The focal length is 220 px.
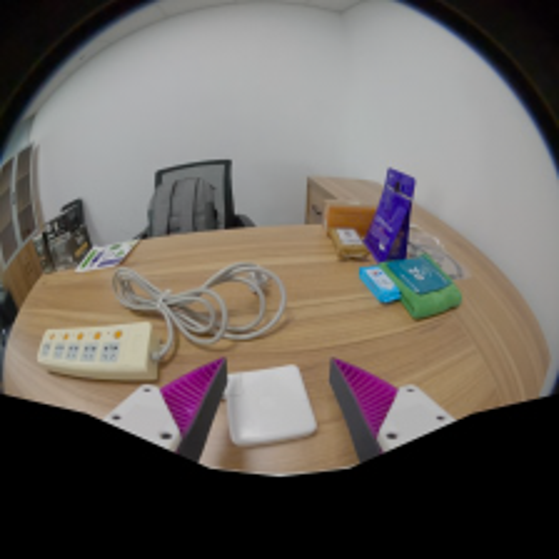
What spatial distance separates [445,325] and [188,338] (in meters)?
0.40

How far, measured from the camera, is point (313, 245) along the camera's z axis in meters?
0.48

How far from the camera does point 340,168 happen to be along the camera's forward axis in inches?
59.72

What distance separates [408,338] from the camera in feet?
0.88

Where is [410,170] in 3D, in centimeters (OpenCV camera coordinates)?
(69.8, -57.6, 90.4)

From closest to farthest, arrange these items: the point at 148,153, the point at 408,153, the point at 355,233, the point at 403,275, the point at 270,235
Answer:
the point at 403,275 → the point at 355,233 → the point at 270,235 → the point at 408,153 → the point at 148,153

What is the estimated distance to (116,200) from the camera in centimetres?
129.4

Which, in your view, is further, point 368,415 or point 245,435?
point 245,435

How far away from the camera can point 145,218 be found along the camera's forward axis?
145.1cm

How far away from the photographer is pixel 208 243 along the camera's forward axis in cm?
49.2

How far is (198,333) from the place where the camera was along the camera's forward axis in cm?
26.9

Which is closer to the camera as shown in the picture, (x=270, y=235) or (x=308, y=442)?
(x=308, y=442)

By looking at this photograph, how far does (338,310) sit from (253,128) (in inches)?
57.07

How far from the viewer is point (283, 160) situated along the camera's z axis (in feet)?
4.67

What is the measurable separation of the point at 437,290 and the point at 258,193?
4.777 feet

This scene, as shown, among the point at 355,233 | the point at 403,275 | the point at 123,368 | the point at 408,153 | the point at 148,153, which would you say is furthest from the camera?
the point at 148,153

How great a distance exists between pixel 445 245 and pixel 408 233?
1.016ft

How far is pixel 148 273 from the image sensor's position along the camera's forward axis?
15.44 inches

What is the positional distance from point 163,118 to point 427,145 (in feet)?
5.39

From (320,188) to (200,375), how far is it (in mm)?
1047

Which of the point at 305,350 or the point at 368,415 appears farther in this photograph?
the point at 305,350

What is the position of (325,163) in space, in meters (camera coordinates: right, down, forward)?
(0.349, -0.881, 1.481)

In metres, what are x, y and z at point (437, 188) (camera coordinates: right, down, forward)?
(0.745, -0.426, 0.755)
